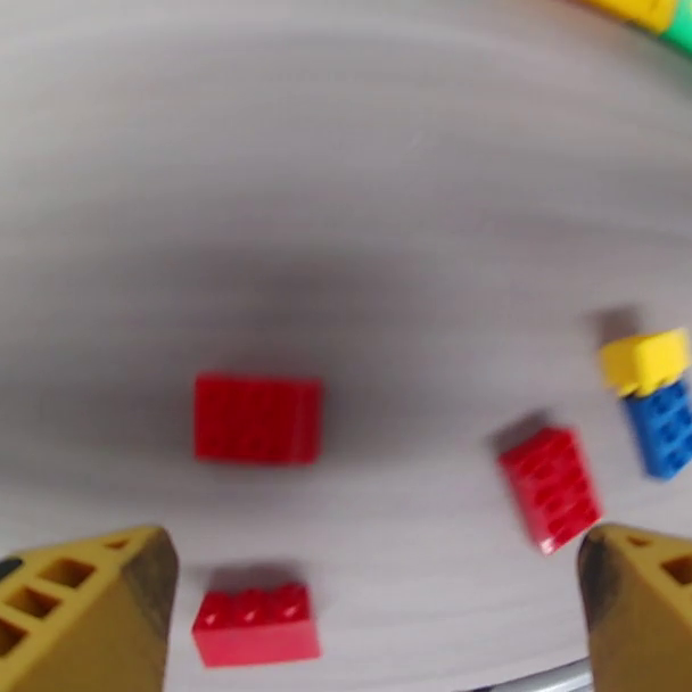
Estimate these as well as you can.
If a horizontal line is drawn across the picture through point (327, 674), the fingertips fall above it.
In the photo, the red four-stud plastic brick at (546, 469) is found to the right of the gripper.
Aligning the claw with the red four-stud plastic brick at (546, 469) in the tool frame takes 71 mm right and 48 mm down.
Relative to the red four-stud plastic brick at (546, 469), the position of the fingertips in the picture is lower.
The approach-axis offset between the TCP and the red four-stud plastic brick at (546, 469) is 74 mm.
